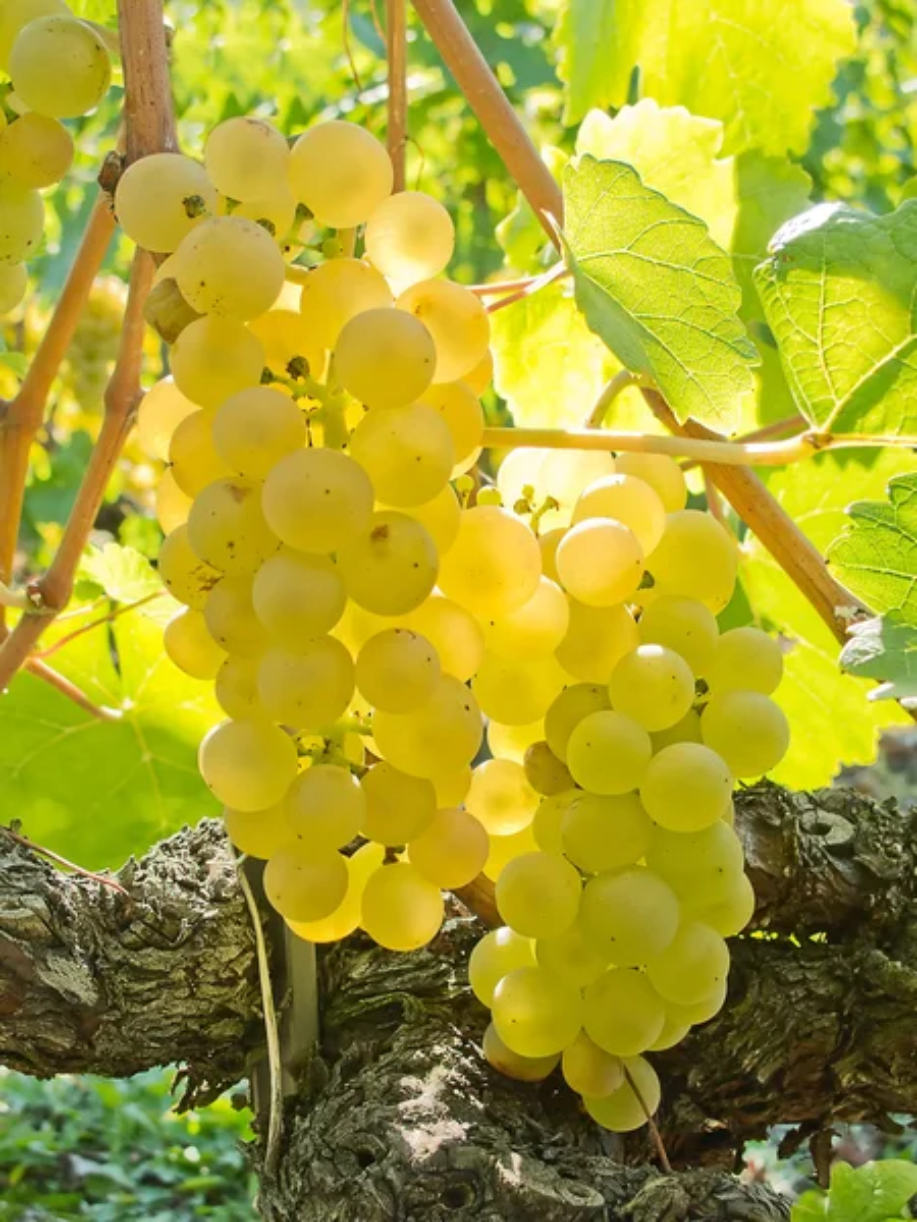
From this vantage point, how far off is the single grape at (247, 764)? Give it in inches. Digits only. 12
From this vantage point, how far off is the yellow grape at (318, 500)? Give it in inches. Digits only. 11
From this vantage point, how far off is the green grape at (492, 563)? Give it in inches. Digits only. 13
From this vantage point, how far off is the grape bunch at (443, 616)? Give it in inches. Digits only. 13
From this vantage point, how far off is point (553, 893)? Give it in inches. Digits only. 13
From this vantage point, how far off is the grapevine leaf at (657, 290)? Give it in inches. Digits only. 14
